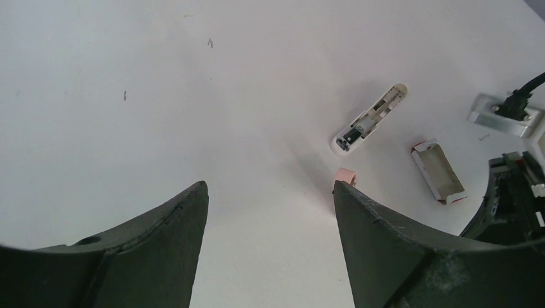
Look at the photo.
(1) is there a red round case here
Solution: No.
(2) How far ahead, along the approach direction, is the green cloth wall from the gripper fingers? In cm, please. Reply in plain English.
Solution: I can't answer that: there isn't a green cloth wall in the photo.
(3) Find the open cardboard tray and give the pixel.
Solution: <437, 170>
